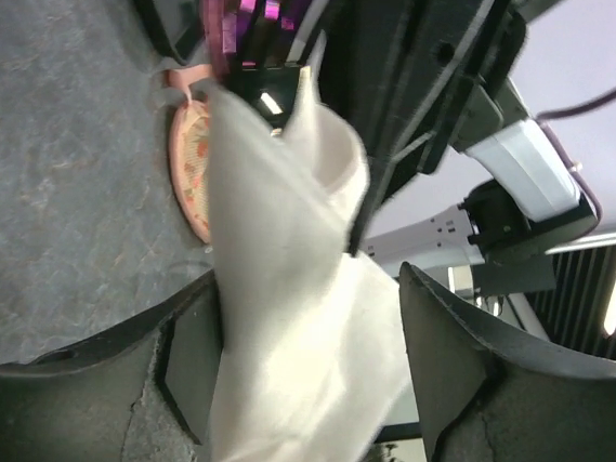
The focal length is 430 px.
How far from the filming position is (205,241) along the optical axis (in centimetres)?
51.5

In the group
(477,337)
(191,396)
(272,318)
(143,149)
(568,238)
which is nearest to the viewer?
(477,337)

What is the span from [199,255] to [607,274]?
3752mm

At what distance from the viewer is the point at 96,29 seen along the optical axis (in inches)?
14.16

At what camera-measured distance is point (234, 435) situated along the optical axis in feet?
0.474

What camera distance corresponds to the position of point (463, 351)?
85mm

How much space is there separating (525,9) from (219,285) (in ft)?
0.768

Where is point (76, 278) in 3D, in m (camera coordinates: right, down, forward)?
(-0.156, 0.032, 0.289)

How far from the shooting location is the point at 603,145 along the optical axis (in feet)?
2.610

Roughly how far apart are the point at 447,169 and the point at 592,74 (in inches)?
11.42

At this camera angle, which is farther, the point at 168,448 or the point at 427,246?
the point at 427,246

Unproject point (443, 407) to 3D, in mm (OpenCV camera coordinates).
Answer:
(32, 41, 99)

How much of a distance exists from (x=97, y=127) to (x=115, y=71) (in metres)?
0.072

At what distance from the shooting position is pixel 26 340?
241 mm

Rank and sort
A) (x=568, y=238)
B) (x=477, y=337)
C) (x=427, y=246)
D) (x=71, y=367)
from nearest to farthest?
(x=71, y=367), (x=477, y=337), (x=568, y=238), (x=427, y=246)

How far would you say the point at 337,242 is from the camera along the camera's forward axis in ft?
0.439

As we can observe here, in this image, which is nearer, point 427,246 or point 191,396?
point 191,396

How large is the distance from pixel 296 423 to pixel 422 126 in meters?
0.135

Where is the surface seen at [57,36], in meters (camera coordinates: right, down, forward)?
(-0.183, -0.142, 0.307)

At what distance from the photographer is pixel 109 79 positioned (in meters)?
0.367

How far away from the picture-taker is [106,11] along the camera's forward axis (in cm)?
37.8

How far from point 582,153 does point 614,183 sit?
4.51 inches
